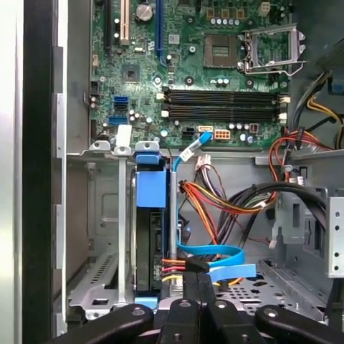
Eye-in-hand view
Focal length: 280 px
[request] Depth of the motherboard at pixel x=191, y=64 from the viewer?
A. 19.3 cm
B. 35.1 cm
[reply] B. 35.1 cm
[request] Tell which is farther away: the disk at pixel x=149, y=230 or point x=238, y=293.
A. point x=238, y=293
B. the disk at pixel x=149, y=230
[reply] A. point x=238, y=293
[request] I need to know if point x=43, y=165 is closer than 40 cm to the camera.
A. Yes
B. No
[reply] A. Yes
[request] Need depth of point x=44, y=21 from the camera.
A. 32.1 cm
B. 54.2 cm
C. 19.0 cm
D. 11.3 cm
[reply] C. 19.0 cm
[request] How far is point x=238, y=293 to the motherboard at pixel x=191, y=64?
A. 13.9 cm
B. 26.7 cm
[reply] B. 26.7 cm
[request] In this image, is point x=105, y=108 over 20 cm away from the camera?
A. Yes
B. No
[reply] A. Yes
